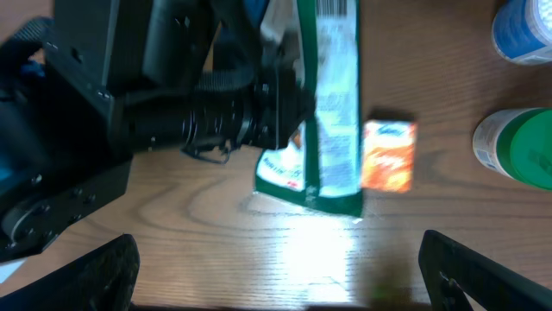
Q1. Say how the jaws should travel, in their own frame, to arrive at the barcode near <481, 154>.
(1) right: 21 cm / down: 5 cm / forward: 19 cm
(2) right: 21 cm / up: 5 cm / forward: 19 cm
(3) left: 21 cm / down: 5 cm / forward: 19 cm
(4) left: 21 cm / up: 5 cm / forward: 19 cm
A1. 1

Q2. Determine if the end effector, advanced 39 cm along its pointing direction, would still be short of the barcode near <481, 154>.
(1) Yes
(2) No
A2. 2

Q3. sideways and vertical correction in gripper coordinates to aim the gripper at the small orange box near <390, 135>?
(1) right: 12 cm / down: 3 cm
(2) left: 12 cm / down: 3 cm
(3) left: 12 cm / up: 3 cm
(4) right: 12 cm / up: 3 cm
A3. 1

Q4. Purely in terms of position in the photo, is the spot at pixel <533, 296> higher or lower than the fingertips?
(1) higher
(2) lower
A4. 2

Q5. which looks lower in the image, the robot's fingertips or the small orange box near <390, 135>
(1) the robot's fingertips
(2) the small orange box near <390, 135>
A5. 1

